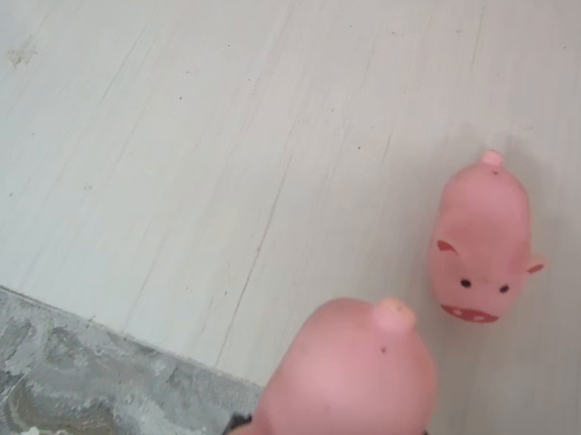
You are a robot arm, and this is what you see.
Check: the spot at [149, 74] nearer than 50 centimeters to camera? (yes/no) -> Yes
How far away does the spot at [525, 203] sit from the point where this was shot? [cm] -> 14.6 centimeters
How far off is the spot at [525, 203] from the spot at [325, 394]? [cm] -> 10.3 centimeters
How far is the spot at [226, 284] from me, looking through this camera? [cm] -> 17.7 centimeters
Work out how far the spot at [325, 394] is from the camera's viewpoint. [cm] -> 7.7 centimeters
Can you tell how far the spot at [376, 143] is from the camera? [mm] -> 187 millimeters
